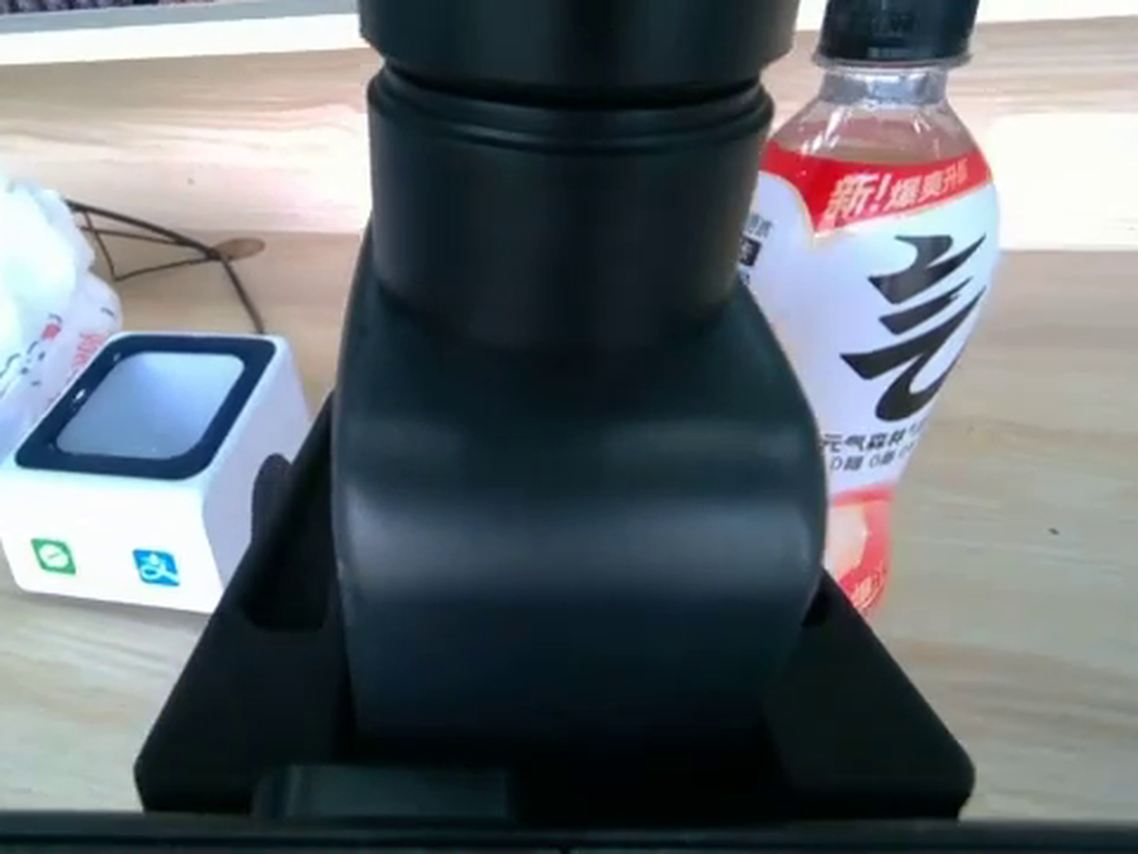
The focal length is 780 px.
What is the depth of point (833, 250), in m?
0.187
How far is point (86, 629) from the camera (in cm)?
32.7
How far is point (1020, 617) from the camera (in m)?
0.332
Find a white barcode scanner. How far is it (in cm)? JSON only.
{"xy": [126, 494], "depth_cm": 29.3}
